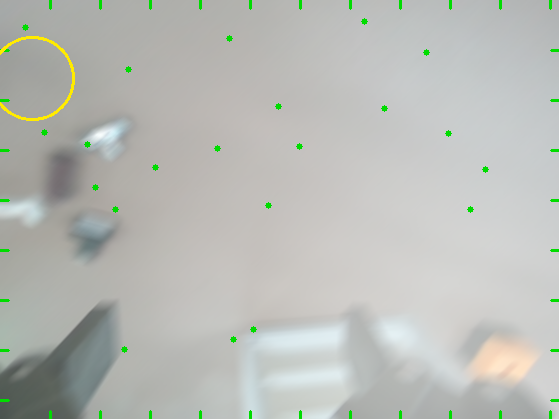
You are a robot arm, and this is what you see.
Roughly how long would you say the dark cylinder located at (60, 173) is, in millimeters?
Estimated 65 mm.
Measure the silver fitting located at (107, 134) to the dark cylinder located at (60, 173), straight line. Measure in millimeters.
I get 77 mm.
